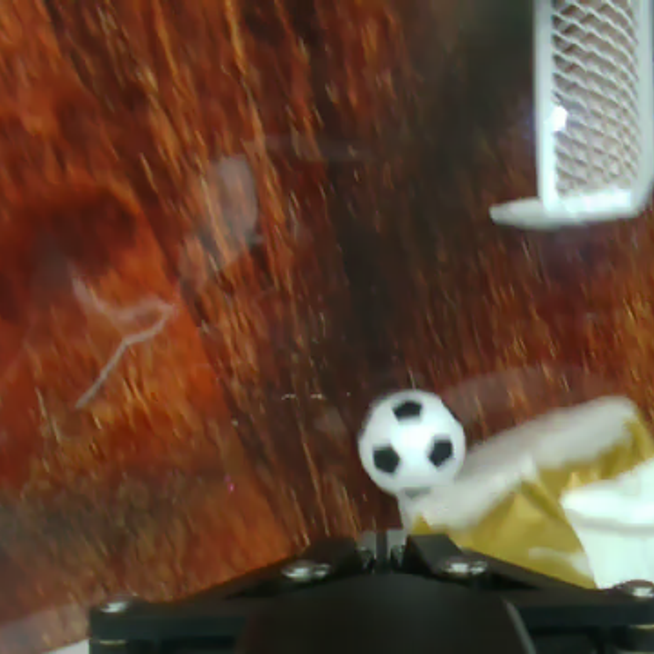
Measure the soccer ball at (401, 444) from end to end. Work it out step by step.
True size: about 3.5 cm
Edge pixels: (362, 458), (460, 425)
Size in the image = sqrt((460 - 362)^2 + (458 - 425)^2) = 103 px
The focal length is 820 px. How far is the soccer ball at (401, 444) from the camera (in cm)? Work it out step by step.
Distance from the camera = focal length * true size / size in the image = 820 * 3.5 / 103 = 27.9 cm
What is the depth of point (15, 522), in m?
0.279
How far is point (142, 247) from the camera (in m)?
0.269
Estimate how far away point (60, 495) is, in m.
0.280
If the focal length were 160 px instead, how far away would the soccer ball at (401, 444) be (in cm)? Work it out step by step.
Distance from the camera = focal length * true size / size in the image = 160 * 3.5 / 103 = 5.4 cm
